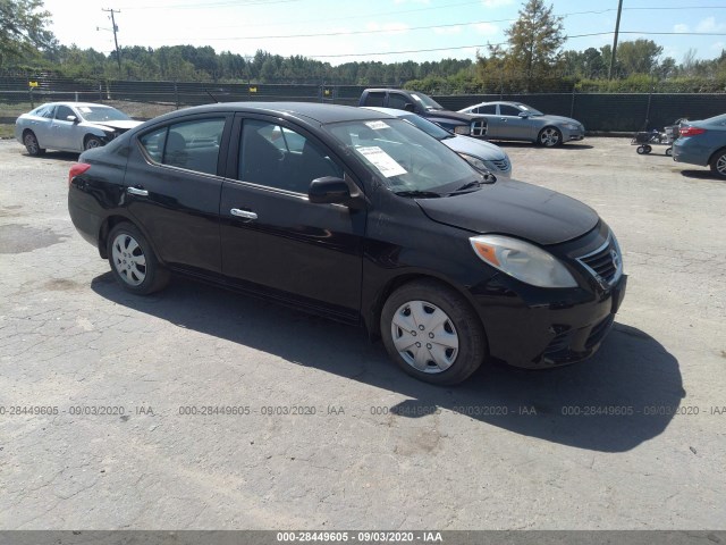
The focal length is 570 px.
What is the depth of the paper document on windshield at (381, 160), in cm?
405.5
